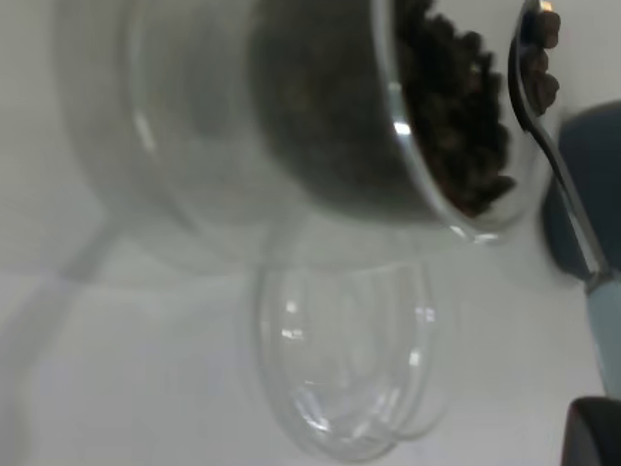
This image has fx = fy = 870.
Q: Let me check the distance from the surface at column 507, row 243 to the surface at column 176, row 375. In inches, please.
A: About 8.1 inches apart.
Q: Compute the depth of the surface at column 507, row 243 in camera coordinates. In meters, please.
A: Roughly 0.395 meters from the viewpoint.
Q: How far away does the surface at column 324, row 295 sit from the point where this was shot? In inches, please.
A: Around 11.2 inches.
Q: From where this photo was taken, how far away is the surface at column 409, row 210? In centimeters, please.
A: The depth is 18.8 centimeters.
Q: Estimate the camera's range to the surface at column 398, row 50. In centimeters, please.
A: Looks like 20.1 centimeters.
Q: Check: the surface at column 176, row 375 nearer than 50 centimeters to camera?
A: yes
